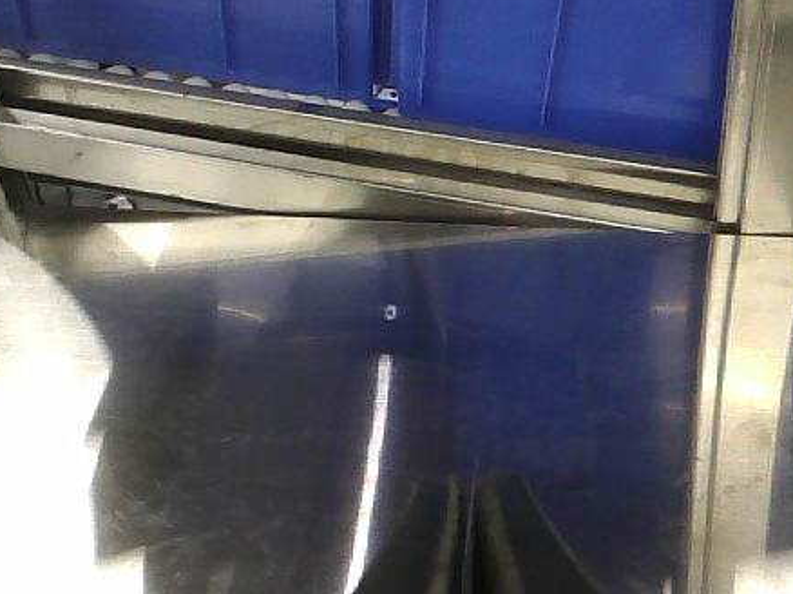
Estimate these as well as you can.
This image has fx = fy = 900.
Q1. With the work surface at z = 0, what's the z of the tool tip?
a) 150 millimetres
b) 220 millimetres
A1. b

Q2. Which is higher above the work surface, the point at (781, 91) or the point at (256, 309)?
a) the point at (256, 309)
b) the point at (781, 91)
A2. b

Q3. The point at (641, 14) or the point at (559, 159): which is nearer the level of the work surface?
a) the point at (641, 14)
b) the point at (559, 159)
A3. b

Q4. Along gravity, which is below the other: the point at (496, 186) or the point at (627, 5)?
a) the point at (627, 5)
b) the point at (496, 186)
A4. b

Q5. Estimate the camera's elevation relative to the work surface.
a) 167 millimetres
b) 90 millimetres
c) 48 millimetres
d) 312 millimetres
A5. d

